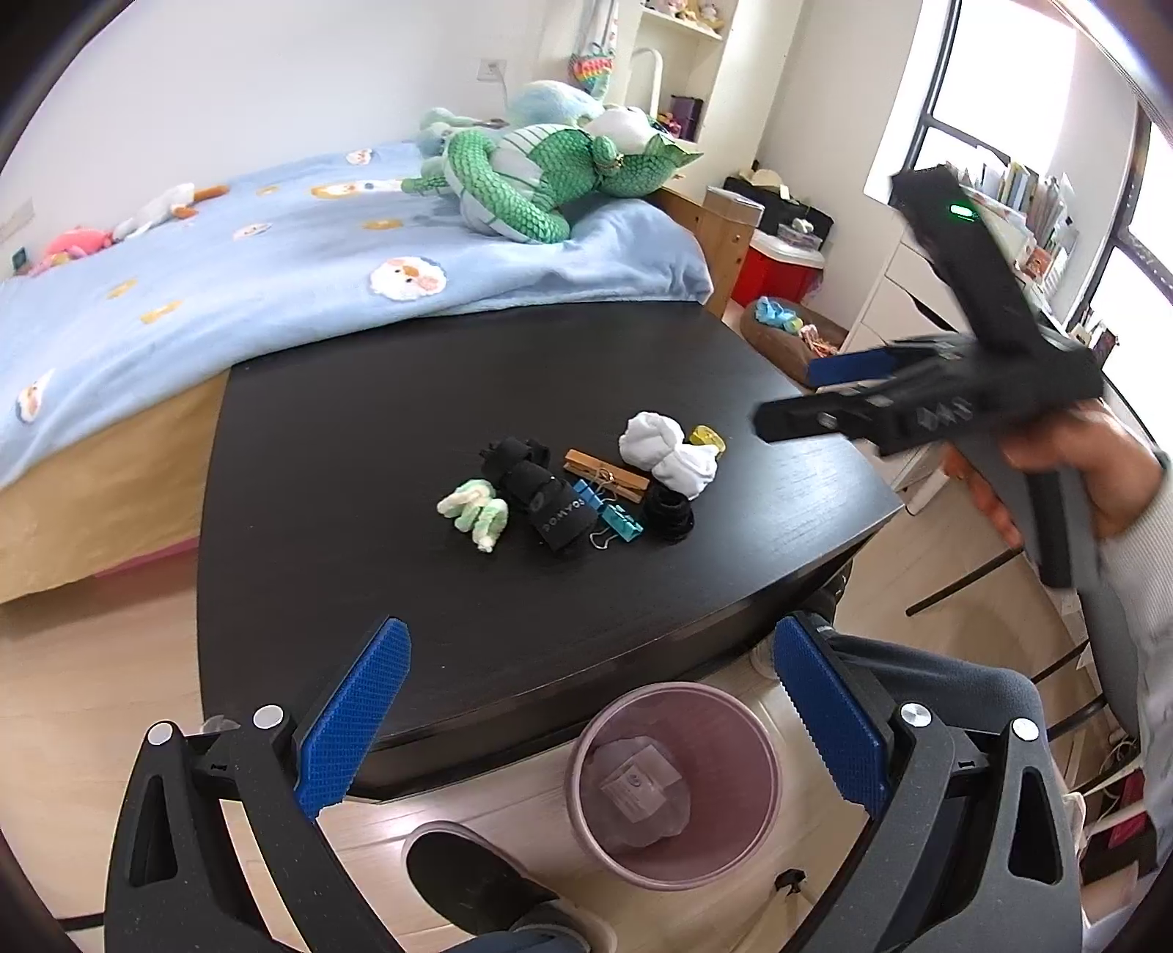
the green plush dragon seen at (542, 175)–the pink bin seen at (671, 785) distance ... 808 millimetres
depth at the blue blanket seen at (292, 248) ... 484 millimetres
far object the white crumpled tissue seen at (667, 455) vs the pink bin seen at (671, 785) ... the pink bin
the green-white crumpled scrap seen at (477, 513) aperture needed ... 39 millimetres
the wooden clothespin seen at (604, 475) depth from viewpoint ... 315 millimetres
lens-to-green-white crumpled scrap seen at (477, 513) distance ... 260 millimetres
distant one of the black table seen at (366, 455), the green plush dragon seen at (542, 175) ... the green plush dragon
